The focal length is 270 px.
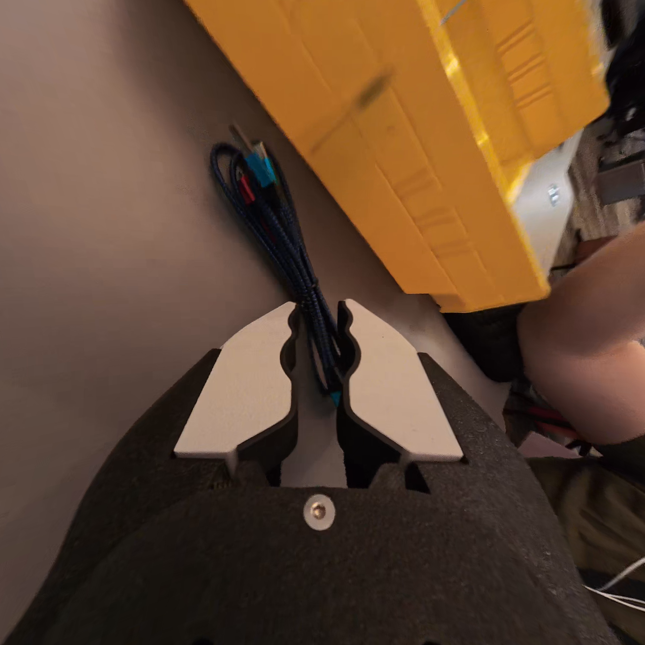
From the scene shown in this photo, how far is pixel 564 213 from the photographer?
465mm

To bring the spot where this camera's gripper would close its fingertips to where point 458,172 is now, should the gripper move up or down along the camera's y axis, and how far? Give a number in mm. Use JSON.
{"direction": "up", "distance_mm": 61}

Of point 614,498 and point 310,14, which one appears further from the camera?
point 614,498

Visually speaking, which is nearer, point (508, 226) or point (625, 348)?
point (508, 226)

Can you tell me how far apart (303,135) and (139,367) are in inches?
6.28

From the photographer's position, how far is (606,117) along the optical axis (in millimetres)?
3106

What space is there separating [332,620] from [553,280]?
2.872 meters

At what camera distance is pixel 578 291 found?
0.259 m

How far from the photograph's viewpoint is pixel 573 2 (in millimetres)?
192

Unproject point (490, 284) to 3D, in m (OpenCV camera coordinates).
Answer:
(0.104, -0.023, 0.168)

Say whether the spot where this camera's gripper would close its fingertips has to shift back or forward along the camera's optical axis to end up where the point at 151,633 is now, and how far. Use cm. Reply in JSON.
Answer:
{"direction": "back", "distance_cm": 10.7}

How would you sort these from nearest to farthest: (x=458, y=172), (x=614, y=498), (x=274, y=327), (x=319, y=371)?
(x=274, y=327) < (x=458, y=172) < (x=319, y=371) < (x=614, y=498)

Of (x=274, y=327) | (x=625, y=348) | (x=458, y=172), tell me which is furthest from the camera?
(x=625, y=348)

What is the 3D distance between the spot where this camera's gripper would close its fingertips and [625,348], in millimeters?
334

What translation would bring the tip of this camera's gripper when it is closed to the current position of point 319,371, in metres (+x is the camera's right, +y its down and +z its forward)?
(-0.001, 0.042, 0.043)

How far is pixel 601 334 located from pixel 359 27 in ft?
1.032

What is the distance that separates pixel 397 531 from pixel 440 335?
243 mm

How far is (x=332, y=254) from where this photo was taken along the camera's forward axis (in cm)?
19.6

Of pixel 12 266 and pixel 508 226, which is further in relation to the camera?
pixel 508 226

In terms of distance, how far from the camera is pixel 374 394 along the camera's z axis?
0.078m

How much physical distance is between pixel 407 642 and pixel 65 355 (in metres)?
0.149

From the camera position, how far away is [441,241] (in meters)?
0.165

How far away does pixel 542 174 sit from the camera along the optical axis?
41.7 cm

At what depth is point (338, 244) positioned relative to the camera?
0.199 m

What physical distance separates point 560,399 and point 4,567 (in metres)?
0.442

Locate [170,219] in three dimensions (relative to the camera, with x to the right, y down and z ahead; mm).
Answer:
(-78, -53, 139)

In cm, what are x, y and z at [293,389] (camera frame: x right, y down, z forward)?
(-0.9, 2.0, 7.9)
